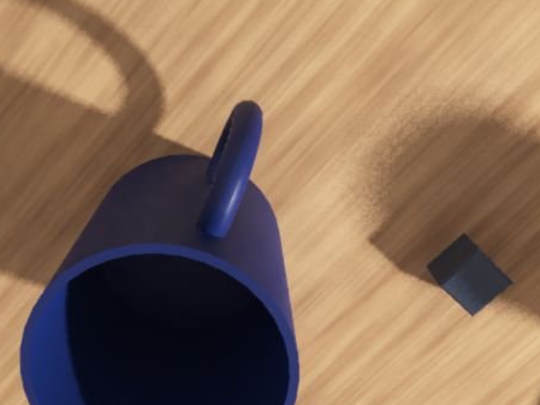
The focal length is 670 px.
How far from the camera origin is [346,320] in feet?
1.035

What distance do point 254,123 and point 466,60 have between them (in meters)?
0.115

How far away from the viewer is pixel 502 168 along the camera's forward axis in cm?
29.6

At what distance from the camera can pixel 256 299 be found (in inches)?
11.92

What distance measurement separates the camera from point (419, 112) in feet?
0.942

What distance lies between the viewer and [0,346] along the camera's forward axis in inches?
12.33

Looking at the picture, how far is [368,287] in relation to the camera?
311 mm

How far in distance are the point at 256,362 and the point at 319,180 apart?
0.085 m

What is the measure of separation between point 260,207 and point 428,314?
103 mm

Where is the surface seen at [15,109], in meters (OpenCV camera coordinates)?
(-0.108, -0.039, 0.279)

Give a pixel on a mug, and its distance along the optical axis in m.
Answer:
(170, 326), 0.309 m

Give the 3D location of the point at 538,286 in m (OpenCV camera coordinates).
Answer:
(0.120, 0.038, 0.314)

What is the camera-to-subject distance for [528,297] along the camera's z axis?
31.5 cm

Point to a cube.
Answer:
[468, 274]

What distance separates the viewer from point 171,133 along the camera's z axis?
0.285m
